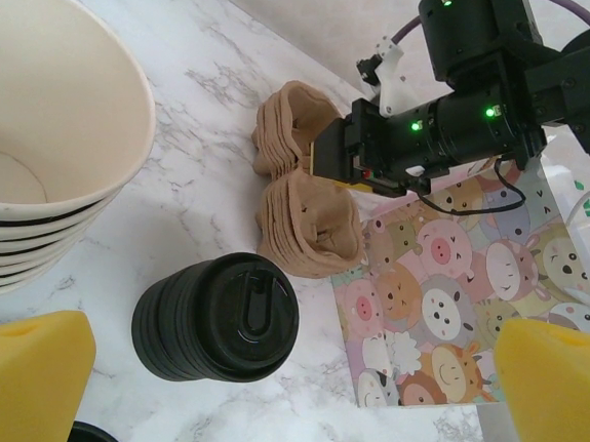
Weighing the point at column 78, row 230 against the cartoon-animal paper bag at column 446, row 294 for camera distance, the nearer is the point at column 78, row 230.
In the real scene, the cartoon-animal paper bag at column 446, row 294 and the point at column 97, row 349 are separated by 31.1 cm, point to point.
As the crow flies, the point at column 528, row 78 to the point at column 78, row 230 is 26.4 cm.
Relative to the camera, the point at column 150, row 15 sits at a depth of 44.7 cm.
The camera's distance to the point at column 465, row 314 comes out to 38.0 cm.
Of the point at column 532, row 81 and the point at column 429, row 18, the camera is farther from the point at column 429, row 18.
